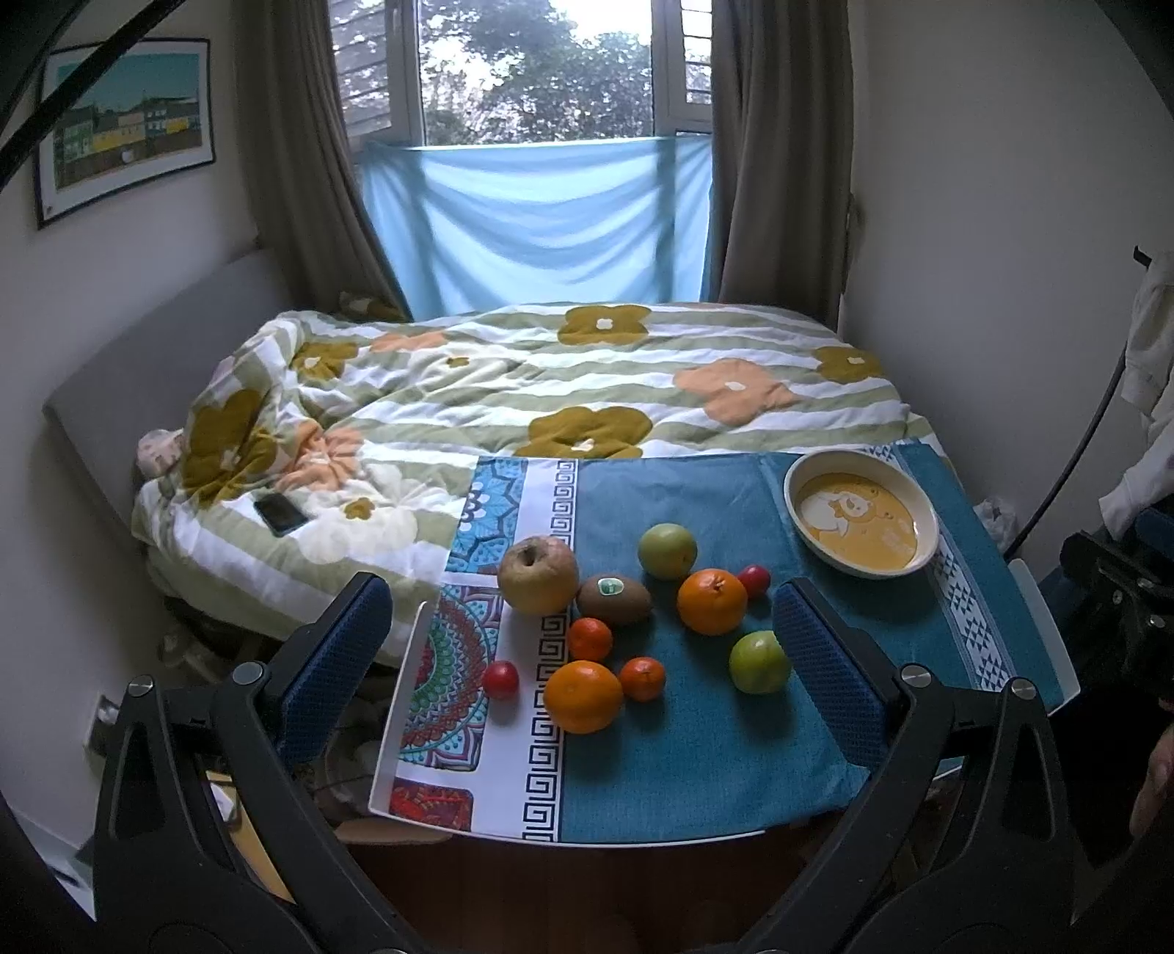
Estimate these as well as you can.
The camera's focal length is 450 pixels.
Imagine walking toward the camera from a point far beyond both objects along its line of sight. Which would you reach first, the phone at pixel column 275, row 508 or the kiwi at pixel column 613, row 597?

the phone

Which side of the frame, left or right, would you cut away to lose the phone at pixel column 275, row 508 while keeping the kiwi at pixel column 613, row 597?

left

In the camera image, which way should you not move to go from the phone at pixel column 275, row 508 toward the kiwi at pixel column 613, row 597, right or left?

left

Cutting a taut straight cable from the camera to each object, which object, the green apple at pixel column 760, row 667 or the phone at pixel column 275, row 508, gets the longer cable?

the phone

